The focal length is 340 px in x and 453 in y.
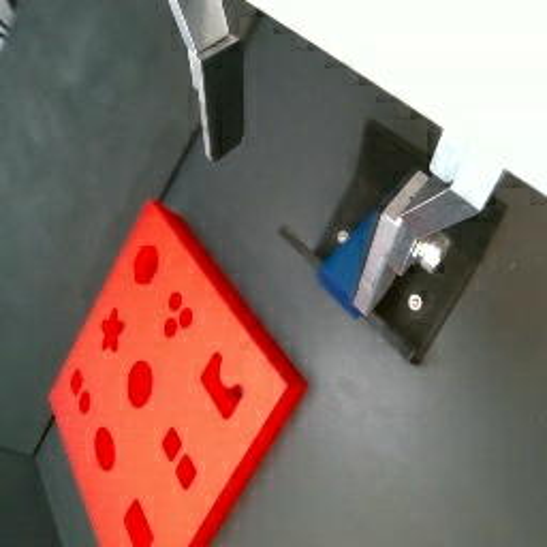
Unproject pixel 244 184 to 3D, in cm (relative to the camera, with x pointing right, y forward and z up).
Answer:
(-2.6, 38.3, 7.8)

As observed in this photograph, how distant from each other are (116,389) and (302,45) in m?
0.351

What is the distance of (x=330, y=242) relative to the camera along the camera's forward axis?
0.317 meters

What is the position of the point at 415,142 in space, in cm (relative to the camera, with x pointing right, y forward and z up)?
(13.5, 30.2, 9.1)

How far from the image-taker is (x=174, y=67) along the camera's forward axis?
1.317 ft

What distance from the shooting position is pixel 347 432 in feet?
0.952

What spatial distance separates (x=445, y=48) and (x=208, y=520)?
0.312 m

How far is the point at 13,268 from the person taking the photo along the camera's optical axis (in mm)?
417

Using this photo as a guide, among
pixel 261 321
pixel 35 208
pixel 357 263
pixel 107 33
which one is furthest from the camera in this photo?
pixel 35 208

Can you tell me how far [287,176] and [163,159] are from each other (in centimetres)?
16.9

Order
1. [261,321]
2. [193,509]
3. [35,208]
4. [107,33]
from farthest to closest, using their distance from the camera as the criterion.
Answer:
[35,208] → [107,33] → [261,321] → [193,509]

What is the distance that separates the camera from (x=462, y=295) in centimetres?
26.5

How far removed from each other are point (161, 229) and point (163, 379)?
120 mm

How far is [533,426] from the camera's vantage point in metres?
0.234

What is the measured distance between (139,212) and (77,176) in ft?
0.256

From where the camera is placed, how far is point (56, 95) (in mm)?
384

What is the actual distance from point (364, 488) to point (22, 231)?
44.1cm

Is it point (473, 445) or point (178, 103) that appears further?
point (178, 103)

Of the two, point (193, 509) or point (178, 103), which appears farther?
point (178, 103)

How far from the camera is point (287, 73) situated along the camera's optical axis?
380 mm

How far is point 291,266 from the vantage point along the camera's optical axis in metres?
0.340

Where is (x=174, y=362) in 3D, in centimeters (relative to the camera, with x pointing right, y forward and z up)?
(-9.1, 32.6, -6.3)

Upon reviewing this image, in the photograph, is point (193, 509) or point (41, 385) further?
point (41, 385)
